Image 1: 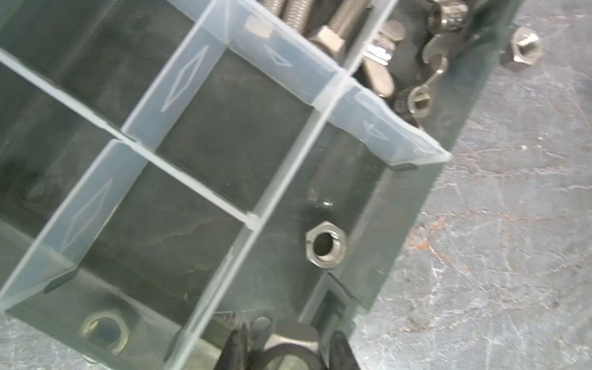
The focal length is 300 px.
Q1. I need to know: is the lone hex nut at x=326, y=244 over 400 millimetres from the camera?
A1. No.

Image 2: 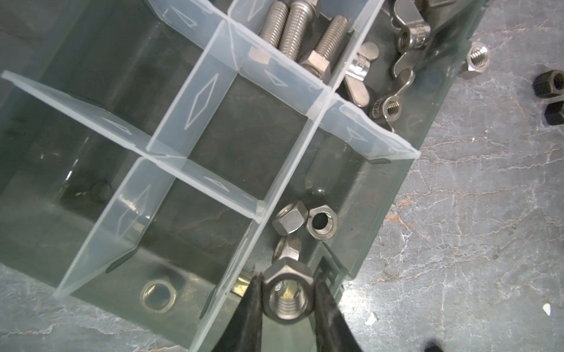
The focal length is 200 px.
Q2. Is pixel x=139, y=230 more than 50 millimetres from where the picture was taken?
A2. Yes.

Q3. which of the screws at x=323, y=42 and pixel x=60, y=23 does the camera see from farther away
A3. screws at x=323, y=42

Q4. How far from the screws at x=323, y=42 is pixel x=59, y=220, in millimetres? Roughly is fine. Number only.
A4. 220

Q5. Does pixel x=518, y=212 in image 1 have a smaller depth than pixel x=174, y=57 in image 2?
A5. No.

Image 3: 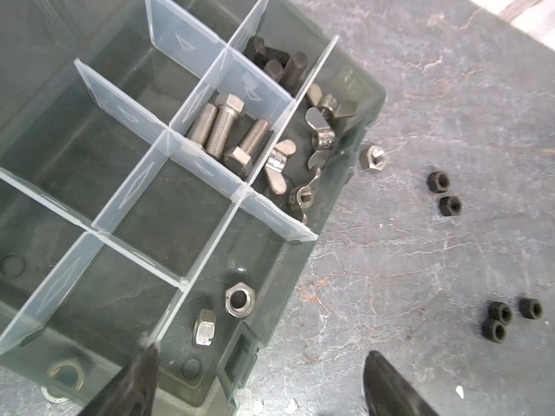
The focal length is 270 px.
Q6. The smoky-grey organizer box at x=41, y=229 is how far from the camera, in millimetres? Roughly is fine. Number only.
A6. 179

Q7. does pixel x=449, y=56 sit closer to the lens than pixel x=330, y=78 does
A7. No.

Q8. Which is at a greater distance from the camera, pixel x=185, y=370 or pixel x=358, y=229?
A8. pixel x=358, y=229

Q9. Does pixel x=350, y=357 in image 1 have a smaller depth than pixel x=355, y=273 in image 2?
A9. Yes.

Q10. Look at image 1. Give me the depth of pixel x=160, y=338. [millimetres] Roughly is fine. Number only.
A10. 170

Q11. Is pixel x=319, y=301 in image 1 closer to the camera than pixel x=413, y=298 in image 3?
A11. Yes.

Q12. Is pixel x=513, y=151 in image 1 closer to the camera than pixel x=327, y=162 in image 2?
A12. No.

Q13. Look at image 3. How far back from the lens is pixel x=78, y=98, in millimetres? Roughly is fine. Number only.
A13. 175

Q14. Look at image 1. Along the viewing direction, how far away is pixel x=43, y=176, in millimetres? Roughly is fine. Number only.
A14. 156

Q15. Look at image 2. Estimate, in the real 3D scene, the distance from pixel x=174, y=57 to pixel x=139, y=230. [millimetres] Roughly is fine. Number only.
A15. 116

